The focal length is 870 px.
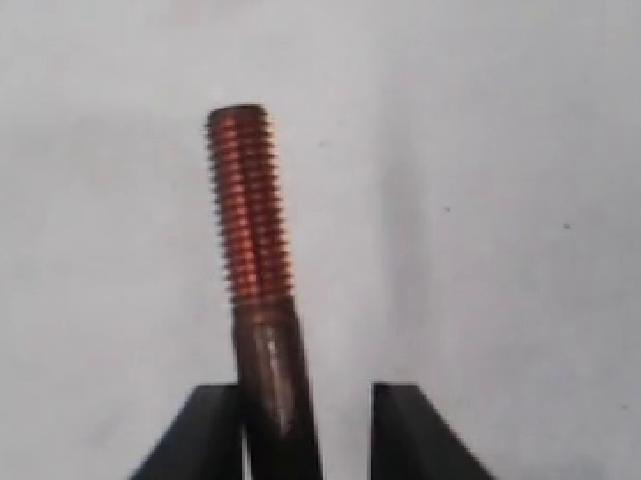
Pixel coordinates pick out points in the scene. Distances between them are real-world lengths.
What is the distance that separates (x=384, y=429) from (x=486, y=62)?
97mm

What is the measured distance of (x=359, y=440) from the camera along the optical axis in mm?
171

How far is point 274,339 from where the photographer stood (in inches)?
4.35

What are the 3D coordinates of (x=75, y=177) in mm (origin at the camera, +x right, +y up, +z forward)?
(-50, 13, 177)

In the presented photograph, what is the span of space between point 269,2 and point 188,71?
0.072ft

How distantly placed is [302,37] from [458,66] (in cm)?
3.2

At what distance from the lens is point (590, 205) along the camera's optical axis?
17.3 centimetres

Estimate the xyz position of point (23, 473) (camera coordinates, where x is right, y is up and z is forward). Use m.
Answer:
(-0.058, -0.046, 0.172)

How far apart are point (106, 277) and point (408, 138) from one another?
0.220 ft

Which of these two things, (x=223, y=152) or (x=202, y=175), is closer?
(x=223, y=152)

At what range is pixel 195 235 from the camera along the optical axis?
6.90 inches

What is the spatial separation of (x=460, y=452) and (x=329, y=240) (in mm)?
82

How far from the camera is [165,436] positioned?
0.10m

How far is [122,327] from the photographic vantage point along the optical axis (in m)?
0.17

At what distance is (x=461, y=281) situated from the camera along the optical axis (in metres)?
0.17

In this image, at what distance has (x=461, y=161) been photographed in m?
0.17

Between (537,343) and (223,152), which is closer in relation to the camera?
(223,152)

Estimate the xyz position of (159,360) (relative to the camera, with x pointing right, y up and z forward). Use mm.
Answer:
(-32, -24, 173)

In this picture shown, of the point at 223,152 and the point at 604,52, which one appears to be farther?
the point at 604,52

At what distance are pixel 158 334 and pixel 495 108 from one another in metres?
0.08

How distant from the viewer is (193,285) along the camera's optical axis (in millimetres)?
174
